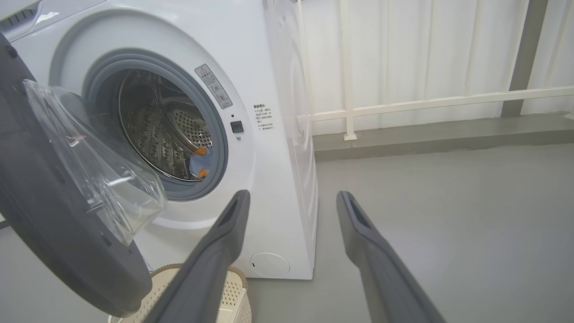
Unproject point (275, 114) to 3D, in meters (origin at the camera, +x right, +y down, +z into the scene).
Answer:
(-0.018, -0.081, 0.377)

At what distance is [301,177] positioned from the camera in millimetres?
507

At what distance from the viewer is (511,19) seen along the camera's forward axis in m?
0.870

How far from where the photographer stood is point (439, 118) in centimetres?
115.2

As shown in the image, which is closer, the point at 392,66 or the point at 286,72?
the point at 286,72

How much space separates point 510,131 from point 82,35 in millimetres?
1520

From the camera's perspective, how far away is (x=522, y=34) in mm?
875

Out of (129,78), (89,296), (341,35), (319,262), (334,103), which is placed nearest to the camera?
(89,296)

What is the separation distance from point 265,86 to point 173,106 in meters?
0.509

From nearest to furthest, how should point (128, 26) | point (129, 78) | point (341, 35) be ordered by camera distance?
point (128, 26) → point (129, 78) → point (341, 35)

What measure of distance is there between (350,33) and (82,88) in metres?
1.031

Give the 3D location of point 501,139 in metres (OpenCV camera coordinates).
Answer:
(0.996, -0.100, 0.964)

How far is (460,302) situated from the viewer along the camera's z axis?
464mm

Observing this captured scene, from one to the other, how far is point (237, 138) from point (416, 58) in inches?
40.47

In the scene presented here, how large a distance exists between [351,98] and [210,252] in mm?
1143

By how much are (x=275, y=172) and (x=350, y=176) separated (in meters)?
0.640

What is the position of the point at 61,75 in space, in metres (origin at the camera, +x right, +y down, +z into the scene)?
(-0.455, -0.174, 0.418)

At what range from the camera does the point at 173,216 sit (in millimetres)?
555

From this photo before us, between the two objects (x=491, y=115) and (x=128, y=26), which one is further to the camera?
(x=491, y=115)

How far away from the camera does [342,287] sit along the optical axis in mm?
544

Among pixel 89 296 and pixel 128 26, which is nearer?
pixel 89 296

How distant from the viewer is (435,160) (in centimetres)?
96.5

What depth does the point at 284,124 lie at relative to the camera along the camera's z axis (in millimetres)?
393
